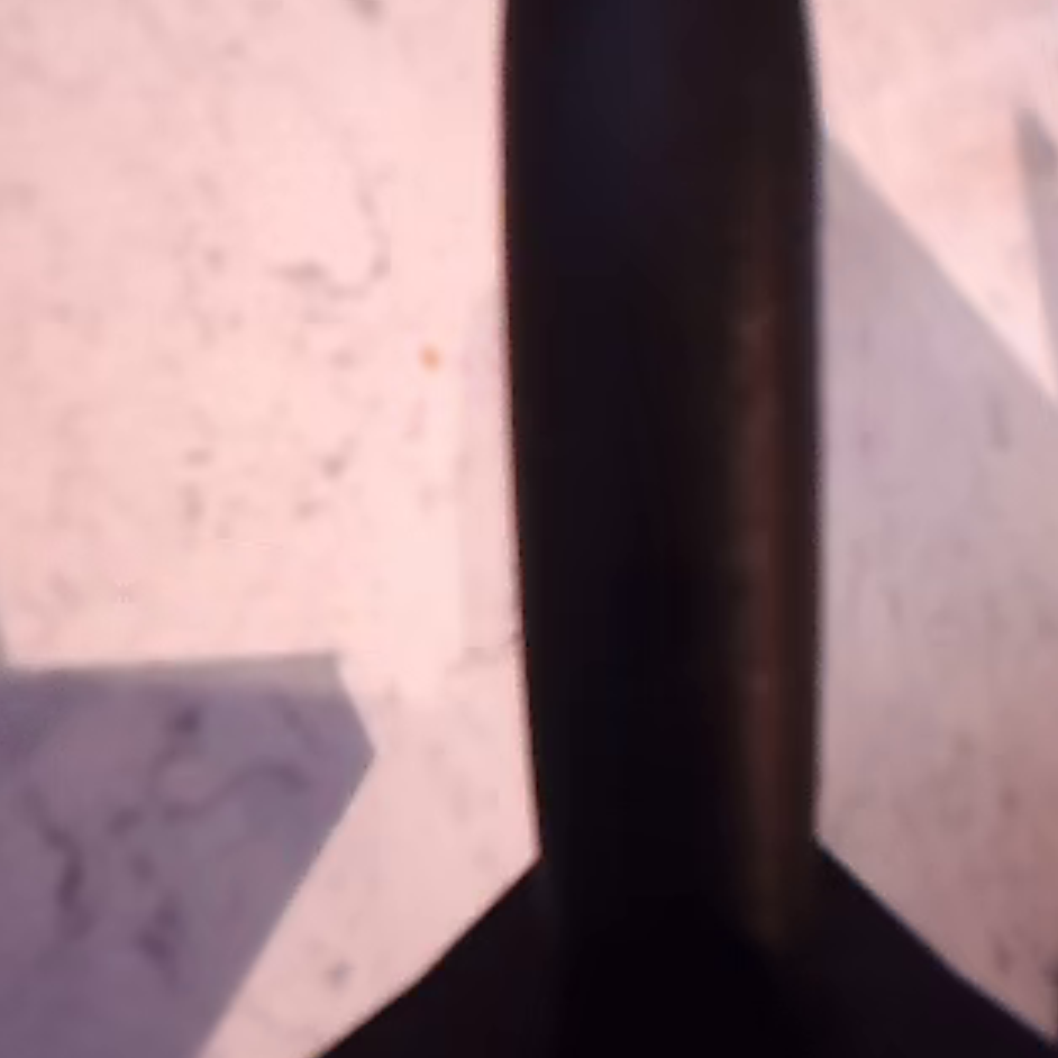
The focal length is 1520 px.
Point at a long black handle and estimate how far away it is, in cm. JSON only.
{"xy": [655, 82], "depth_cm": 7.4}
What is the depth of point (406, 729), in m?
0.16
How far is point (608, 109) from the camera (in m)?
0.07
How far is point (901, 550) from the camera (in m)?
0.25
